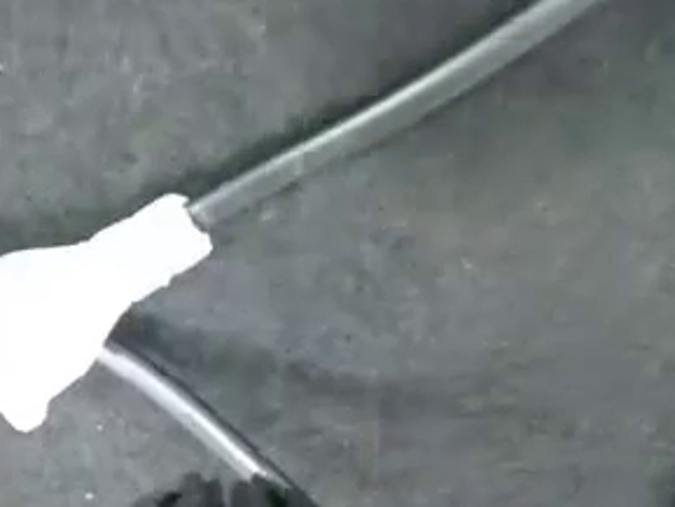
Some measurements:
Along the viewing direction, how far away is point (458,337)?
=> Approximately 16.6 cm
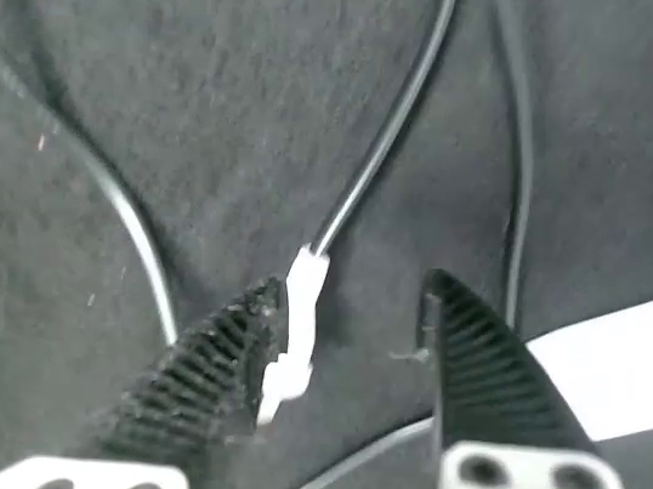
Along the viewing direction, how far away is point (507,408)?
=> Approximately 9.0 cm
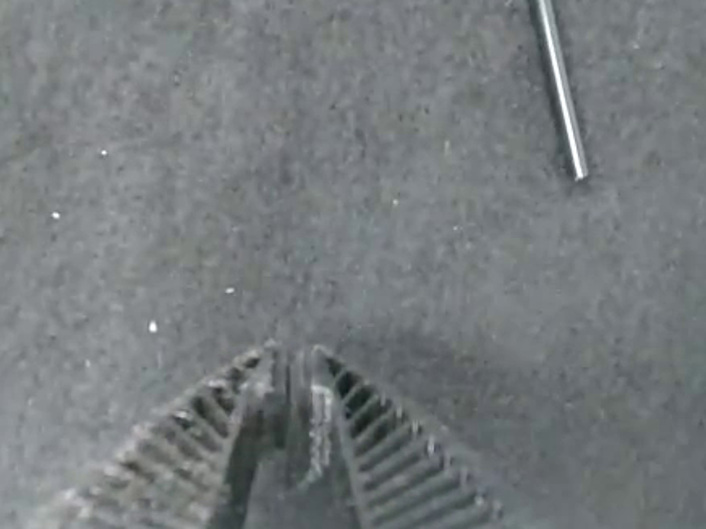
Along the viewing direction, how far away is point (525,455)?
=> Approximately 13.9 cm
